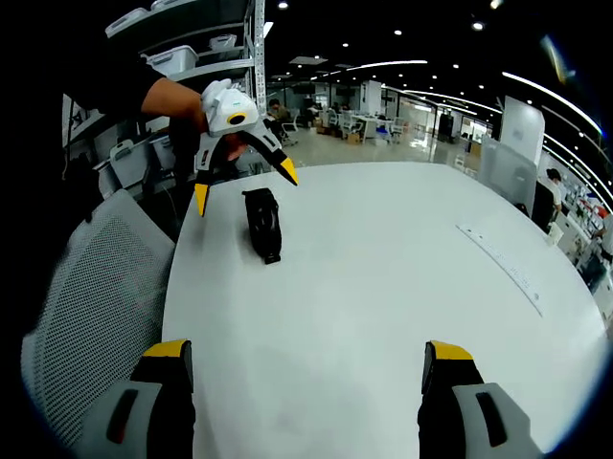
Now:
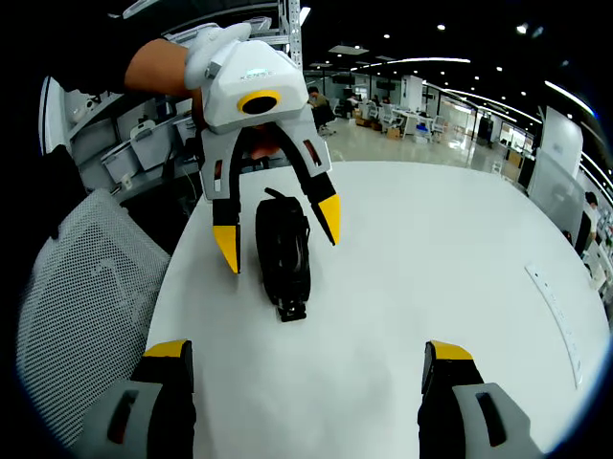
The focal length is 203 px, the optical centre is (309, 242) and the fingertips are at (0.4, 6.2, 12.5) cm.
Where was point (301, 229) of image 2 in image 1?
[273, 204]
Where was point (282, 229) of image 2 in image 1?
[261, 203]
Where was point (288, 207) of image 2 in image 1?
[266, 192]
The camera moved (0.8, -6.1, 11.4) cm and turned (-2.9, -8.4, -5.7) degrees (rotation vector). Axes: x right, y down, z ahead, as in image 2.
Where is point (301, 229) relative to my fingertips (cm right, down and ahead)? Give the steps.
Same point in image 1: (273, 204)
Lens distortion: small
Corrected for the turn = (273, 204) rotated by (2.9, 8.4, 5.7) degrees = (307, 192)
Parallax in y = 192 − 229 = -37 px
Pixels from centre = 192 − 242 = -50 px
Depth = (focal length × move down − pixels from centre × move ahead) ÷ parallax = (203 × (-6.1) − (-50) × 11.4) ÷ (-37) = (-1238.3 − (-570)) ÷ (-37) = -668.3 ÷ (-37) = 18.1 cm
Right of the camera = (x − centre x) × depth ÷ focal length = (301 − 309) × 18.1 ÷ 203 = -0.7 cm
Down from the camera = (y − centre y) × depth ÷ focal length = (229 − 242) × 18.1 ÷ 203 = -1.2 cm
From the fingertips = (right, down, depth) − fingertips = (-0.7, -1.2, 18.1) − (0.4, 6.2, 12.5) = (-1.1, -7.4, 5.6) cm
If I closed now, would that point be between the fingertips? no
